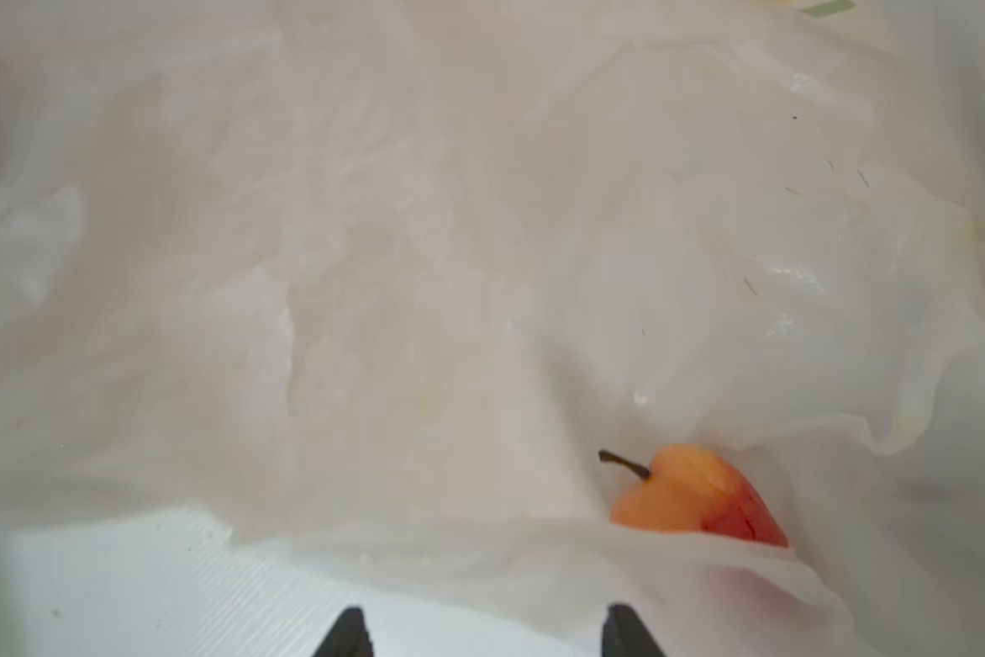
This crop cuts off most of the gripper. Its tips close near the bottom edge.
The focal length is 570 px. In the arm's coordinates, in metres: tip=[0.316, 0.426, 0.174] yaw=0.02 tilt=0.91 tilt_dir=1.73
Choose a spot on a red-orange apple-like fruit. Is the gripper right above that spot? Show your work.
Red-orange apple-like fruit: pixel (699, 498)
Where the gripper would land: (545, 612)
Error right in the picture ~ 0.061 m
Error up in the picture ~ 0.035 m
Picture right, in the arm's axes = (cos(yaw), sin(yaw)) = (cos(0.02), sin(0.02)) = (1.000, 0.020)
Picture up, in the arm's axes = (-sin(yaw), cos(yaw)) = (-0.020, 1.000)
Move = error right * picture right + error up * picture up = 0.061 * (1.000, 0.020) + 0.035 * (-0.020, 1.000) = (0.060, 0.036) m
Goal = tip + move = (0.316, 0.426) + (0.060, 0.036) = (0.376, 0.462) m
Distance to move = sqrt(0.060**2 + 0.036**2) = 0.070 m
Lined up (within 0.02 m)? 0.070 >= 0.02, so no
